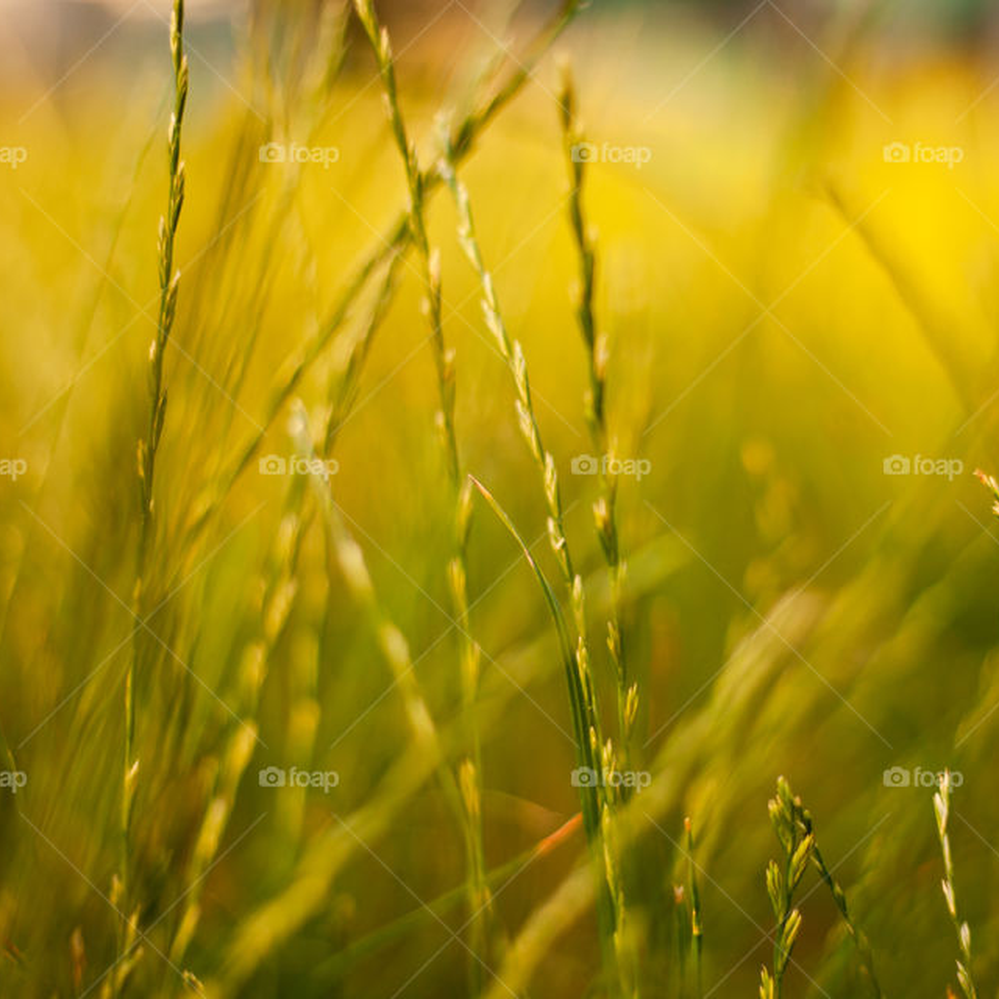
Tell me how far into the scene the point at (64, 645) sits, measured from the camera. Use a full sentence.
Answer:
In this image, the depth of the point at (64, 645) is roughly 32.7 cm.
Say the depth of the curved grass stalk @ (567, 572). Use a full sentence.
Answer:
The curved grass stalk @ (567, 572) has a depth from the camera of 25.2 cm.
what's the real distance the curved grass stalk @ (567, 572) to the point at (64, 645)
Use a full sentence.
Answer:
As the crow flies, the curved grass stalk @ (567, 572) to the point at (64, 645) is 16.6 cm.
